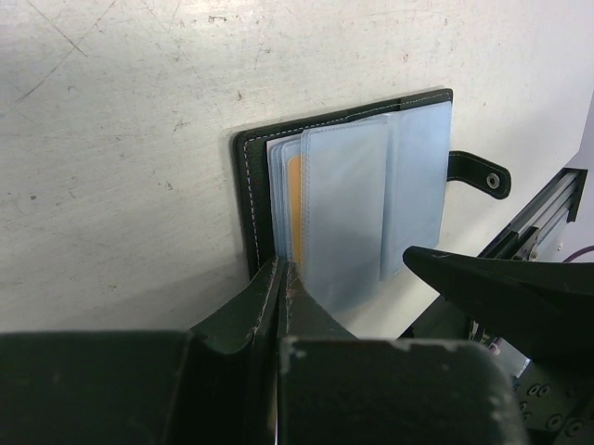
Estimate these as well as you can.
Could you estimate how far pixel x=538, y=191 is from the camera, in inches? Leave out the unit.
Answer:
17.5
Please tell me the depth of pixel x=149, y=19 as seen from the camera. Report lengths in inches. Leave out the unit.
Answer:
4.0
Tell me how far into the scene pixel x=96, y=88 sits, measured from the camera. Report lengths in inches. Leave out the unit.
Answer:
3.8
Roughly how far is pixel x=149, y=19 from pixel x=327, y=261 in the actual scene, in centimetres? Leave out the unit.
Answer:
11.5
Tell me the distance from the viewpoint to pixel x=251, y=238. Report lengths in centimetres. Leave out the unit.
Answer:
14.4
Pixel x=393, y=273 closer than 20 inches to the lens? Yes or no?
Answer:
yes
